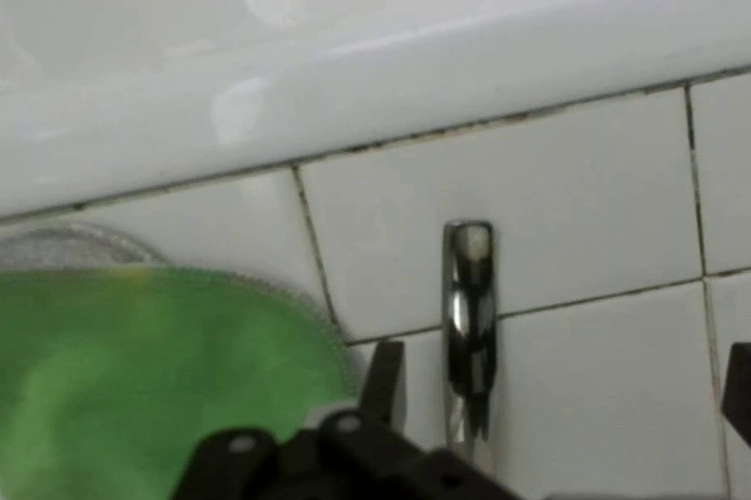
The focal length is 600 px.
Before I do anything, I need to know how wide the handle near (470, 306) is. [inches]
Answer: 0.6 inches
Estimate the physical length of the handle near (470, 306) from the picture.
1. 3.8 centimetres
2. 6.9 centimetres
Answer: 2
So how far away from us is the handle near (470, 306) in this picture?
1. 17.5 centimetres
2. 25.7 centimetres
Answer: 1
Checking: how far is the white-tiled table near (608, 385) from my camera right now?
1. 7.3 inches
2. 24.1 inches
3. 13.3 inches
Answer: 1
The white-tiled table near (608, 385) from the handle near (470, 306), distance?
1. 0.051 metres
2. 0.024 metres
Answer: 1
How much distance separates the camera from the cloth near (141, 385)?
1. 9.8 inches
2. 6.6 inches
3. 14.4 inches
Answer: 2
